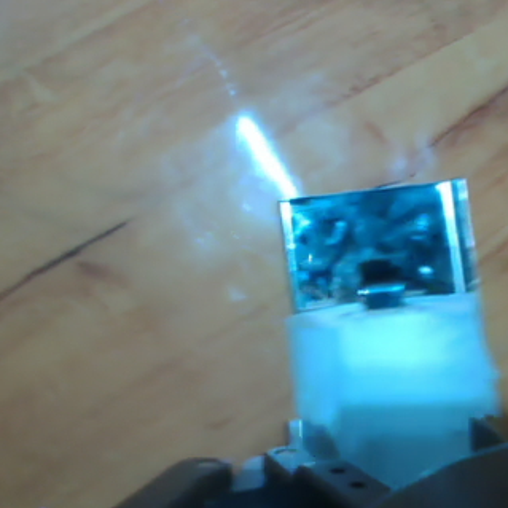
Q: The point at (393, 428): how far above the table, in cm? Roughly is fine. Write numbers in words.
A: twelve centimetres
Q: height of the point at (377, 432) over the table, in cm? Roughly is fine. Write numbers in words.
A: twelve centimetres
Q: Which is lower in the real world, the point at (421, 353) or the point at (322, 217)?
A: the point at (322, 217)
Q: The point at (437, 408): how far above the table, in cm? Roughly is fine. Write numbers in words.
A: eleven centimetres
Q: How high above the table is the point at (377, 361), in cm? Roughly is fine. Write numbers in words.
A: eleven centimetres
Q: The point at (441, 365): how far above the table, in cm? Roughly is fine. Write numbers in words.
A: eleven centimetres
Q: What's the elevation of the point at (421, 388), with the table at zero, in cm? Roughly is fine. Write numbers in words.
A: eleven centimetres
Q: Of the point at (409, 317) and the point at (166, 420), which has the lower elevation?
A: the point at (166, 420)
